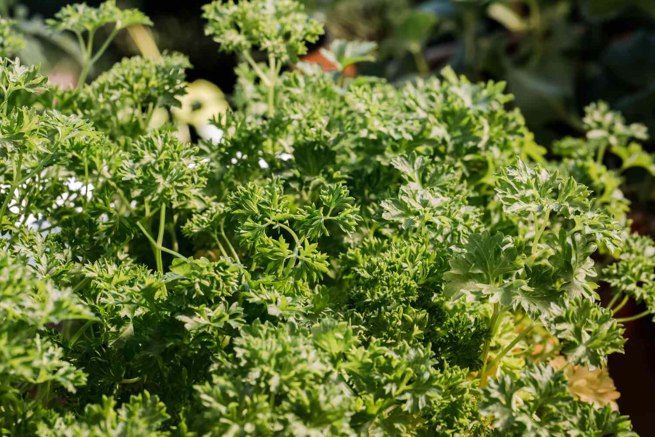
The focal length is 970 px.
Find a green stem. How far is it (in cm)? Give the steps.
Location: (488, 342)
Opposite edges: (480, 386), (497, 303)
Span in pixels = √((497 − 480)² + (386 − 303)²) = 85 px
Physical span ≈ 3.7 cm
Depth = focal length × physical span ÷ span in pixels = 970 × 3.7 ÷ 85 = 42.2 cm
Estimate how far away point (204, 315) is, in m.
0.387
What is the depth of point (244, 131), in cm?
47.1
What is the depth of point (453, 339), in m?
0.424
